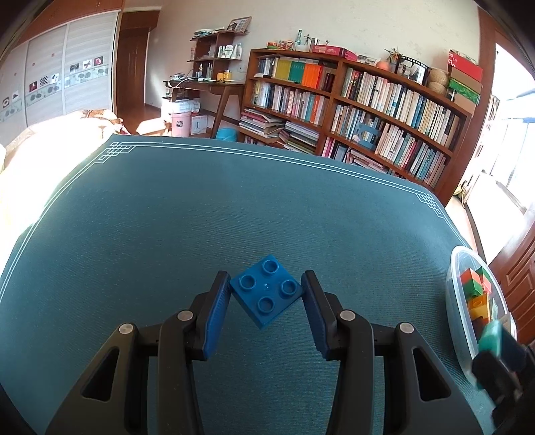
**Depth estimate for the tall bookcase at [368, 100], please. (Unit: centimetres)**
94.9

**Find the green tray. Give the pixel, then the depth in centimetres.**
green tray not found

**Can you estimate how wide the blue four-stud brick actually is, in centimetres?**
3.2

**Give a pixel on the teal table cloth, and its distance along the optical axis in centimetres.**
[201, 201], 23.0 cm

